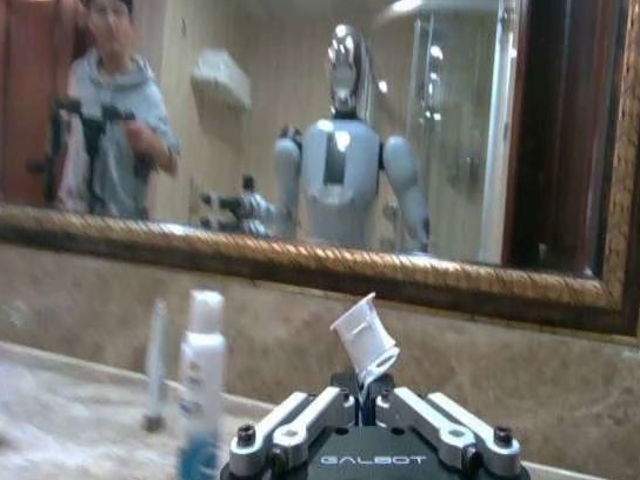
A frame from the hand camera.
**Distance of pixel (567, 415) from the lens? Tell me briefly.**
Depth: 43.3 cm.

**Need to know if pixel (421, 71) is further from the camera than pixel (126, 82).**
yes

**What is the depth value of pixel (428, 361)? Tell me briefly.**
47.9 cm, roughly.

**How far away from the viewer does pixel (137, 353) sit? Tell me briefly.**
Somewhere near 59.9 cm.

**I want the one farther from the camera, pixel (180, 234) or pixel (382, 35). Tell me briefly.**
Pixel (382, 35).

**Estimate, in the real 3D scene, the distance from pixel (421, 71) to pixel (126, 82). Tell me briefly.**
The distance is about 155.6 cm.

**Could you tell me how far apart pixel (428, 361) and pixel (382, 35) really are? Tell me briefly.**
The distance is about 227.6 cm.

